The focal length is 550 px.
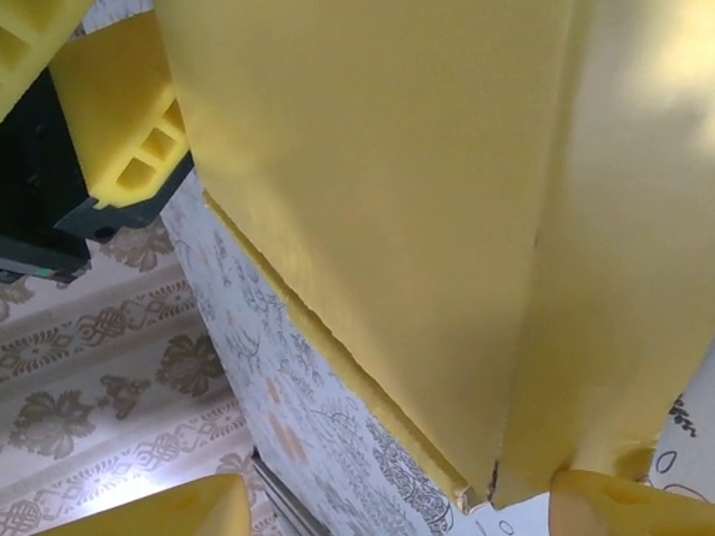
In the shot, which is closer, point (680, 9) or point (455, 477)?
point (680, 9)

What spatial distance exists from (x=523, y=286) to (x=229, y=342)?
1.295 ft

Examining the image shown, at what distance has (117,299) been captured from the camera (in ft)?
1.828

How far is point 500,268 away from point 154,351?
0.561m

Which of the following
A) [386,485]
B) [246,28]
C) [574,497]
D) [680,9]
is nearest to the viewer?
[680,9]

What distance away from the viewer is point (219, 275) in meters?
0.368

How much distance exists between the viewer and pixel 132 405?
56.2 cm

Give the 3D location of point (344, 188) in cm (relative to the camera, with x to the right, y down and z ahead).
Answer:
(-0.2, -1.3, 9.0)

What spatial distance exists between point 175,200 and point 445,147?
0.370m

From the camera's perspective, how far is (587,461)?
8.7 centimetres

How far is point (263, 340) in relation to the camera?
329mm

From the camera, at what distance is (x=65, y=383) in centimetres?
53.7

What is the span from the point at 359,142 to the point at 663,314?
0.047 m

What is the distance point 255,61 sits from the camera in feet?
0.334

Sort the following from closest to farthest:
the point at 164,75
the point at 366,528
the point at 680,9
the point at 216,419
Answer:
the point at 680,9
the point at 164,75
the point at 366,528
the point at 216,419

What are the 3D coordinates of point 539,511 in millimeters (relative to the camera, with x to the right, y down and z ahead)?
(45, 60, 131)

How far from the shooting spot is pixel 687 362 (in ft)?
0.250

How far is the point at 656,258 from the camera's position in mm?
61

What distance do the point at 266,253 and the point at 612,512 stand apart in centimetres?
9.7

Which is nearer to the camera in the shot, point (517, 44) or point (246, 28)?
point (517, 44)

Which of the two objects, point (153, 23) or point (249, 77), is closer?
point (249, 77)

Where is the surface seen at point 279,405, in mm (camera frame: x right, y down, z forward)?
(-51, 89, 360)
